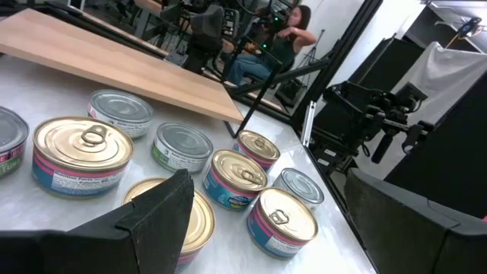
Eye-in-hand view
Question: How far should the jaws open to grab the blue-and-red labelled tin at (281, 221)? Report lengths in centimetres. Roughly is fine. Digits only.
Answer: 7

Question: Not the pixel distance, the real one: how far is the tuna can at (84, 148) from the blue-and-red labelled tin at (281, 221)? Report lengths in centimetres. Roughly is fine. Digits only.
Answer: 23

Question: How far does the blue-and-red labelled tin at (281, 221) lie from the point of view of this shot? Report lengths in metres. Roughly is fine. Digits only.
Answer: 0.30

